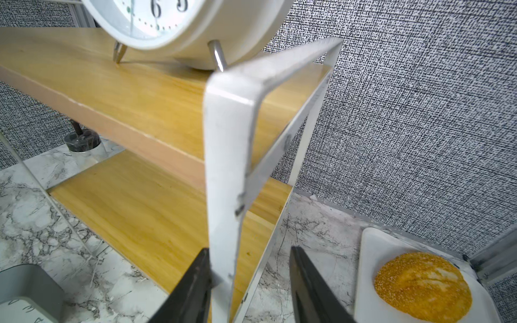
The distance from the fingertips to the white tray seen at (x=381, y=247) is 44.2 cm.
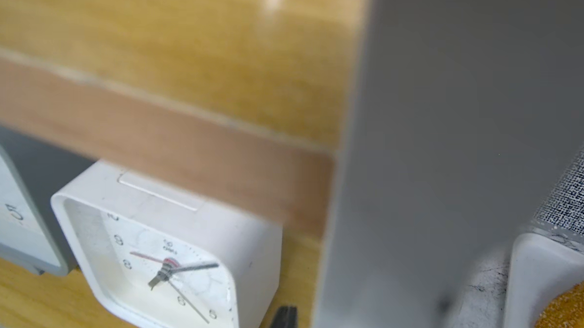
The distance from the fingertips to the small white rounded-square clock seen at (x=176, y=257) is 8.2 cm.
